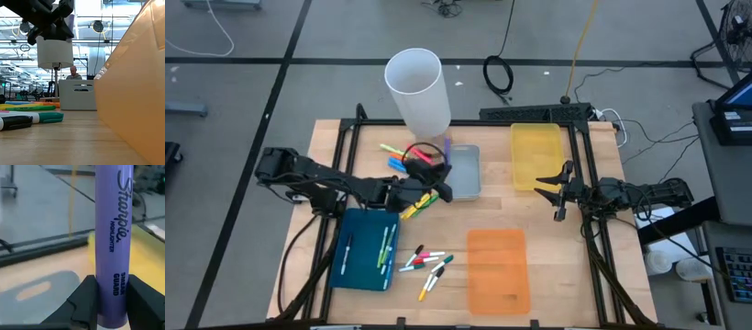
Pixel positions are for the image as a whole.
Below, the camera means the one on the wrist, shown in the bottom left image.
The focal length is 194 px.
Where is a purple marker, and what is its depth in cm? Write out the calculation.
Position in the image: (112, 217)
Edges: (94, 233), (130, 234)
Apparent span = √((130 − 94)² + (234 − 233)²) = 36 px
Physical span ≈ 1.6 cm
Depth = focal length × physical span ÷ apparent span = 194 × 1.6 ÷ 36 = 8.6 cm
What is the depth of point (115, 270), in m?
0.09
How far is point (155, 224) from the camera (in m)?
3.00
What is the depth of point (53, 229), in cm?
224.6
